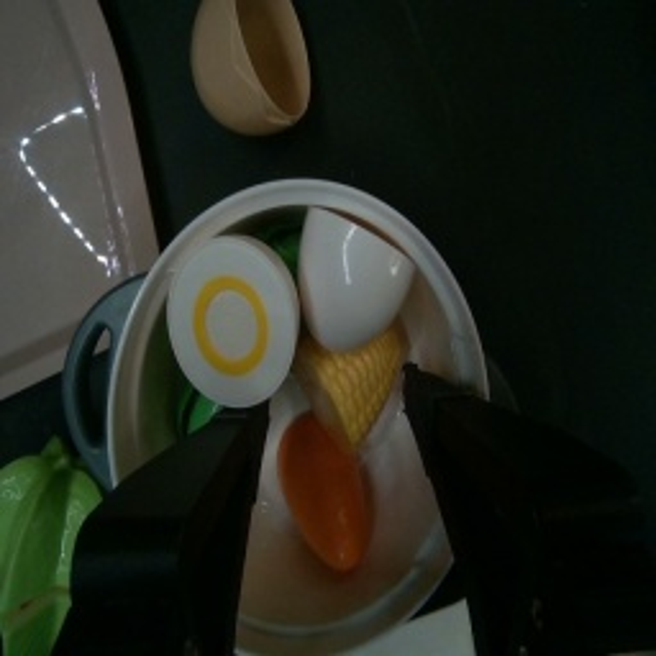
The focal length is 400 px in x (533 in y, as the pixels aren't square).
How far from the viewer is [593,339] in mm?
185

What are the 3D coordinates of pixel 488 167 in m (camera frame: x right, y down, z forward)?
(0.067, -0.052, 0.169)

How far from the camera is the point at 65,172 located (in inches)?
6.08

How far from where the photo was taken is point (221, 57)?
0.420ft

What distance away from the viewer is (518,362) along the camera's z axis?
0.599ft

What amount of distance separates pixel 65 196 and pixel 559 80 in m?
0.204

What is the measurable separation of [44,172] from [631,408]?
0.269 m

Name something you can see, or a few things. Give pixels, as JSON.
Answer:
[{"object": "tan cup", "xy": [252, 57]}, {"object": "egg slice", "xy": [231, 324]}, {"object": "white bowl", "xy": [434, 334]}]

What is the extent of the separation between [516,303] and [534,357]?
2.1 cm

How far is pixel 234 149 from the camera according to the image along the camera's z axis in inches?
6.26

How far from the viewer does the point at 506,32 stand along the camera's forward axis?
162mm

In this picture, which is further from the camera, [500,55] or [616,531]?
[500,55]

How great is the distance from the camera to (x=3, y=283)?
158mm

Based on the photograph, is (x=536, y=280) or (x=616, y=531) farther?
(x=536, y=280)

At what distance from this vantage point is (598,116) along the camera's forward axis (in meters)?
0.170

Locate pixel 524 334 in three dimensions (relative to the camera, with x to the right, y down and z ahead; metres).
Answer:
(0.088, 0.001, 0.181)

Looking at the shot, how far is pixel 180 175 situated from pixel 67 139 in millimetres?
43

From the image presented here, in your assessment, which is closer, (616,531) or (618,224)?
(616,531)
